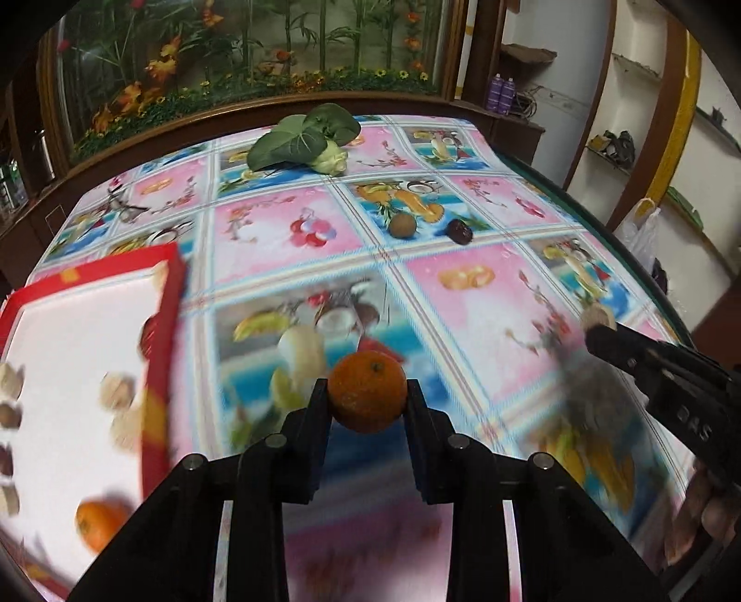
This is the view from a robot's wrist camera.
1. Suppose both were swapped for identical balls at the same spots. Which ball would appear tinier, the round brown fruit at (401, 226) or the orange mandarin at (367, 396)?
the round brown fruit
2. If a photographer sorted just the orange mandarin at (367, 396) and the dark red date into near and far layers, would the orange mandarin at (367, 396) go in the foreground or the background?
the foreground
3. Gust hitting the red box at (165, 348) on its centre-facing side: would it move left or right in the photo?
left
